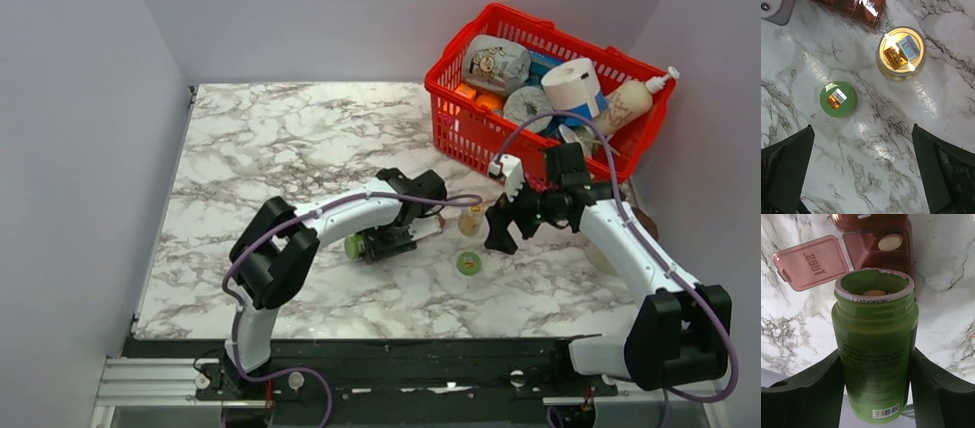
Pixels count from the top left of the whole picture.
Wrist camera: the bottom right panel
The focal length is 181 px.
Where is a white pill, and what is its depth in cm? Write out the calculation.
Location: (890, 242)
Edges: (879, 242), (902, 242)
Span in the image = 902 - 879 = 23 px
Physical span ~ 1.5 cm
Depth = focal length * physical span / span in the image = 181 * 1.5 / 23 = 11.8 cm
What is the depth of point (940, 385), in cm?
6.7
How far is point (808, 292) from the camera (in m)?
0.183
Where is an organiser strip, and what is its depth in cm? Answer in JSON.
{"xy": [906, 249], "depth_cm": 11.1}
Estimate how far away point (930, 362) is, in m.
0.101
